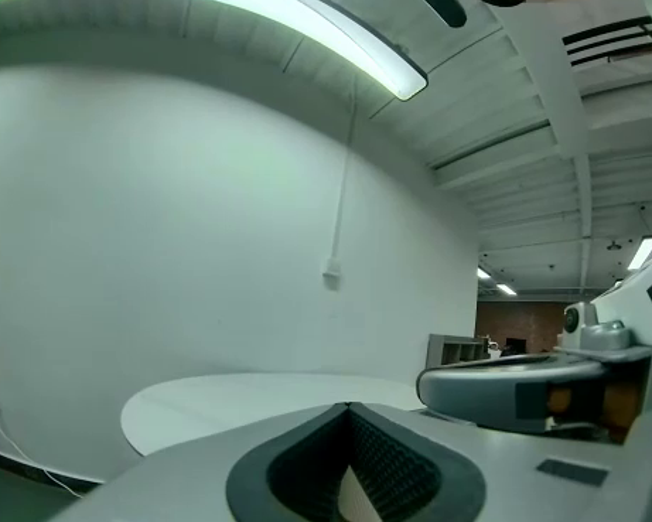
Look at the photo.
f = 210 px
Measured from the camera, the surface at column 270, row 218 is 109.1 cm away.
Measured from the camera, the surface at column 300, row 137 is 125.2 cm away.
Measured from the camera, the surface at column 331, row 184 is 130.7 cm away.
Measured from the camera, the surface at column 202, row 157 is 96.9 cm away.
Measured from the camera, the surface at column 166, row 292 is 80.9 cm away.
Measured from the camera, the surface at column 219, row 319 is 89.6 cm away.
